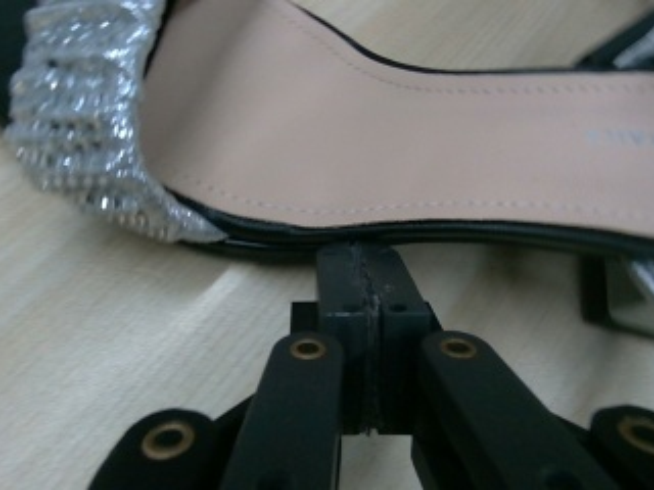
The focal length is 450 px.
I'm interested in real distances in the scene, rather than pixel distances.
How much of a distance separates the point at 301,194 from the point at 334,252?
1.5 cm

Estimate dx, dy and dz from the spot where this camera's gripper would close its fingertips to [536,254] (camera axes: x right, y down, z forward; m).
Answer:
(0.055, -0.005, 0.020)

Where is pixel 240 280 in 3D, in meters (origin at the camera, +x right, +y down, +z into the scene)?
(-0.019, 0.008, 0.099)

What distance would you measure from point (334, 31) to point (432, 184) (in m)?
0.072

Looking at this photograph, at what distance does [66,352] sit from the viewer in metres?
0.101

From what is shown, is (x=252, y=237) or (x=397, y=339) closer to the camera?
(x=397, y=339)

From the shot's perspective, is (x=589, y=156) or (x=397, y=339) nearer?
(x=397, y=339)

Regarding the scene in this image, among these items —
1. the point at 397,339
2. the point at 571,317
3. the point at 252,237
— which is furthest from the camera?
the point at 571,317

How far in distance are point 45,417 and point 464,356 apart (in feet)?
0.294

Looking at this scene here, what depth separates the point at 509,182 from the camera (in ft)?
0.344

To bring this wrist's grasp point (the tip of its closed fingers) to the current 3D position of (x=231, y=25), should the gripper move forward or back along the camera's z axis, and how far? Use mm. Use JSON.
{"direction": "forward", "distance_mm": 29}

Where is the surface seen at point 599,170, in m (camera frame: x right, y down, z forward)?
(0.060, -0.016, 0.098)

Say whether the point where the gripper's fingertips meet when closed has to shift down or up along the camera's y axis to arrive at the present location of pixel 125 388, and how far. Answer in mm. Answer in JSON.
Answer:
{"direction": "down", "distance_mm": 25}

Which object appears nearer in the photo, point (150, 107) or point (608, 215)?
point (608, 215)

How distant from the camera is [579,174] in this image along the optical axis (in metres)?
0.100

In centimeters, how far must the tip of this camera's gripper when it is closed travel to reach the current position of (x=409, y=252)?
2.2

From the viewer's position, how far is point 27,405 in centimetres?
9.6

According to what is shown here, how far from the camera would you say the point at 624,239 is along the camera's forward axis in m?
0.074

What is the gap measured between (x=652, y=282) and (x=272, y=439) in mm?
67

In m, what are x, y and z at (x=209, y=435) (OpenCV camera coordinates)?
(-0.015, 0.025, 0.056)

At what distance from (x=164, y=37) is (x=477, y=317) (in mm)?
127

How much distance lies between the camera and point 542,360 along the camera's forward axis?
0.119m

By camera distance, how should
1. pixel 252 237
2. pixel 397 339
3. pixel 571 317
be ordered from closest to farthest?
pixel 397 339 < pixel 252 237 < pixel 571 317

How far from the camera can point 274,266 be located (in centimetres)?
9.8

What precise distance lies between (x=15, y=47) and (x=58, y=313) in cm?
7.3

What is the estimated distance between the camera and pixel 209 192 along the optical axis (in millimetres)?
100

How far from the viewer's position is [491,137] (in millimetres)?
113
